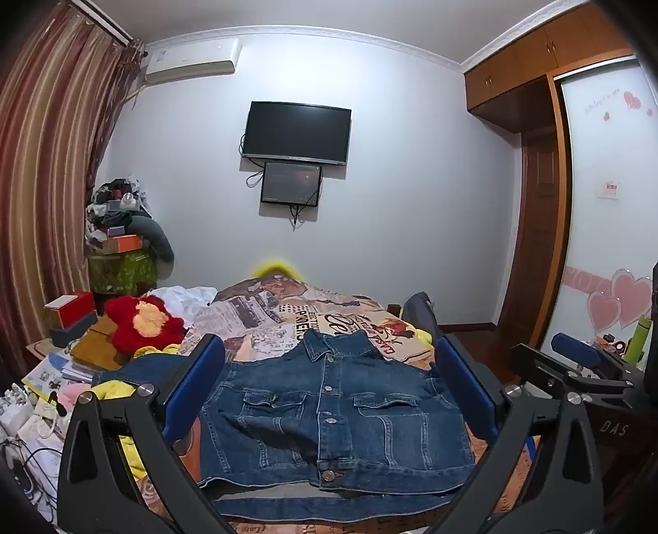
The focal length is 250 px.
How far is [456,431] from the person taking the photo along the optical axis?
325 mm

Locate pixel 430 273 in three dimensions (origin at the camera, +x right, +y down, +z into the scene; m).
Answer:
(0.841, 0.075, 2.012)

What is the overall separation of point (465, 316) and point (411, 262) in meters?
0.855

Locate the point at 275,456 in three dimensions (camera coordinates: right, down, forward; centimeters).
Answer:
(-8.5, 29.8, 30.1)

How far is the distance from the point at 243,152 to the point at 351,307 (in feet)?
4.339

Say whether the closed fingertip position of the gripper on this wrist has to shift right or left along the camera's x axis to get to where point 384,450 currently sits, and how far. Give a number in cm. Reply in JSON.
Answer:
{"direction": "right", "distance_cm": 7.4}

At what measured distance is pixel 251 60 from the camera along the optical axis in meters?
1.482

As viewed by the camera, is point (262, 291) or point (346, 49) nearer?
point (262, 291)

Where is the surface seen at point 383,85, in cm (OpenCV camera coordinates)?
(43.3, -146.1, 165.0)

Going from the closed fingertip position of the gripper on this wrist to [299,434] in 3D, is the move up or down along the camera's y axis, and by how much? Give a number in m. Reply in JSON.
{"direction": "down", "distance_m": 0.205}

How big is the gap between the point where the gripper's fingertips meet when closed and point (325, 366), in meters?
0.507

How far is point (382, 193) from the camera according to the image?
183.5 centimetres

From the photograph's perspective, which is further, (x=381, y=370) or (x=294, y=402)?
(x=381, y=370)

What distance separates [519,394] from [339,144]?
1838 millimetres

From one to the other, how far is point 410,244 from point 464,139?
1.104m

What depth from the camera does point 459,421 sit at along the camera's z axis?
349mm

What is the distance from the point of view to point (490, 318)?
7.291ft

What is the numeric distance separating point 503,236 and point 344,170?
1667mm

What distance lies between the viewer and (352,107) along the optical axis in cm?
166.8

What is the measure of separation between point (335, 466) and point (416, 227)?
1888mm

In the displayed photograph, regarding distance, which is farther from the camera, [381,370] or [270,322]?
[270,322]

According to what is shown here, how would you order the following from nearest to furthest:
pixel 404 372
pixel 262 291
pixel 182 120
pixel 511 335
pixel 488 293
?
pixel 404 372
pixel 262 291
pixel 182 120
pixel 511 335
pixel 488 293

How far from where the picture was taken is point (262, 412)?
429mm

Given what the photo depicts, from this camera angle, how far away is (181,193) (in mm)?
1655

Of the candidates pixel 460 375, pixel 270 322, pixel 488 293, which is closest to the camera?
pixel 460 375

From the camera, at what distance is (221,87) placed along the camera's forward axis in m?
1.510

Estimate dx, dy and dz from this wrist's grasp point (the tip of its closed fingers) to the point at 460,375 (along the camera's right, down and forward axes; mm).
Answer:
(53, 10, -45)
